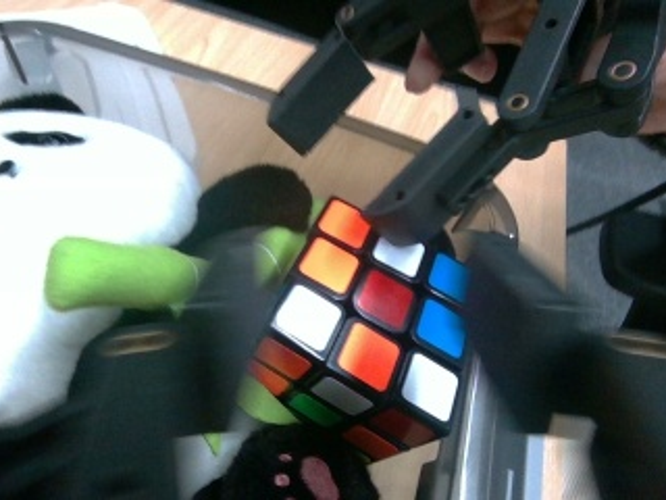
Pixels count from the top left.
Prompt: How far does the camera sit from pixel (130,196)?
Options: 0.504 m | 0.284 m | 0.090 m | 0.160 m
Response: 0.160 m

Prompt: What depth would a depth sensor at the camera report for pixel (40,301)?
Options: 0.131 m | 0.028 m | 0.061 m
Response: 0.131 m

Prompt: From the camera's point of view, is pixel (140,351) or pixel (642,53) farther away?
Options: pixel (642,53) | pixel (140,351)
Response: pixel (642,53)

